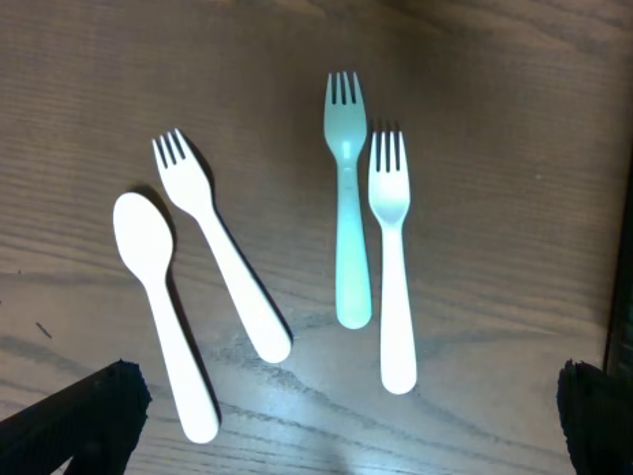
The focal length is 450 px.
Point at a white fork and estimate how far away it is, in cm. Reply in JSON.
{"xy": [184, 179], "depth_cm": 27.2}
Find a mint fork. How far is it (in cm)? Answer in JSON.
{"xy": [345, 128], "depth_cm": 27.1}
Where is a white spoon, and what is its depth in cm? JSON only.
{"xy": [142, 229], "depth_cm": 27.3}
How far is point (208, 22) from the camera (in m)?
0.279
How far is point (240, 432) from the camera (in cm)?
28.0
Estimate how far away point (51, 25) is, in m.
0.278
